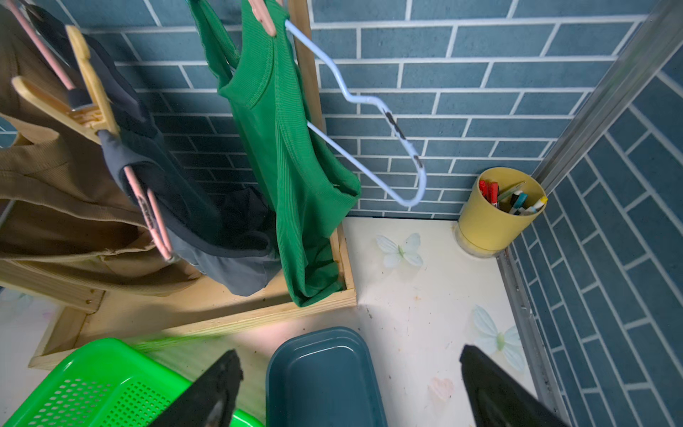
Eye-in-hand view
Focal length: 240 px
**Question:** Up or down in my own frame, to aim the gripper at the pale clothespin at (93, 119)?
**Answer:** Up.

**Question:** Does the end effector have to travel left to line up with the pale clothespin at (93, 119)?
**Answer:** Yes.

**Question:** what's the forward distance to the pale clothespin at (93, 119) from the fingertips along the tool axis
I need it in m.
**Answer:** 0.104 m.

